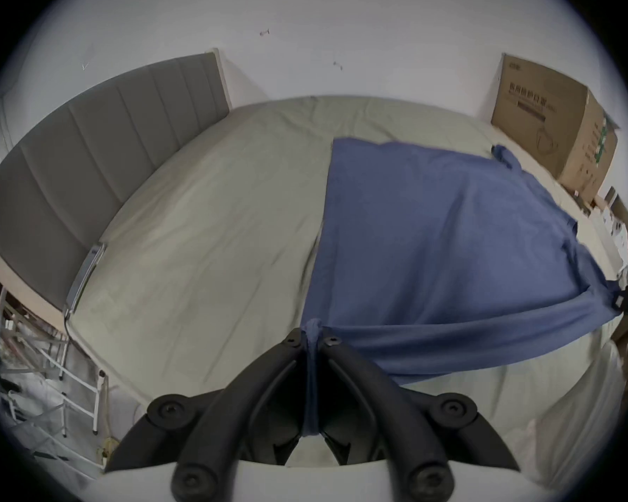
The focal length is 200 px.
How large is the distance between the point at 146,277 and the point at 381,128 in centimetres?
59.6

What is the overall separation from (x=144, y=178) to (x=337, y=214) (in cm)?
58.3

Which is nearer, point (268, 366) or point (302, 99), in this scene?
point (268, 366)

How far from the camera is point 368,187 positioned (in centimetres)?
28.1

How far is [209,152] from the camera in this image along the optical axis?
440 mm

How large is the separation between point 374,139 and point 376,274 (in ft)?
1.145

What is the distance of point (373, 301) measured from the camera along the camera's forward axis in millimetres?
174

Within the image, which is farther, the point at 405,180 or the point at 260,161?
the point at 260,161

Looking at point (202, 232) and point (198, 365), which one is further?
point (202, 232)

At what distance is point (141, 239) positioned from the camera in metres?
0.263

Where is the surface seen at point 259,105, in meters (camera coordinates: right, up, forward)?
(-0.256, 0.691, 0.763)

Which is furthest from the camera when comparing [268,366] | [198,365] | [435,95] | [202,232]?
[435,95]

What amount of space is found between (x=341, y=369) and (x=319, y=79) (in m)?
1.110

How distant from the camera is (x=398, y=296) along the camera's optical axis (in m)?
0.175

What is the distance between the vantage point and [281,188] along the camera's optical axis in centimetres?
29.5

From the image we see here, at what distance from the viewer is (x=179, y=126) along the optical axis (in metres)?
0.511

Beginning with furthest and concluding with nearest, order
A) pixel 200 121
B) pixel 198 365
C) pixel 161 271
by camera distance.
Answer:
pixel 200 121
pixel 161 271
pixel 198 365

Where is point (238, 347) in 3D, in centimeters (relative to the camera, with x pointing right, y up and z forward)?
(-6.7, -8.6, 15.6)

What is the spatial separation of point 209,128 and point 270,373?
894 mm

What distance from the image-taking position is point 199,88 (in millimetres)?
546

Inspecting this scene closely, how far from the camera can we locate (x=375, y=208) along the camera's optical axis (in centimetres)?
25.2

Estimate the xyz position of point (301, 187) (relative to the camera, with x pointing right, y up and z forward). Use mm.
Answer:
(-18, 96, 292)

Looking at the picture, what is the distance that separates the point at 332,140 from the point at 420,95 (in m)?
0.820
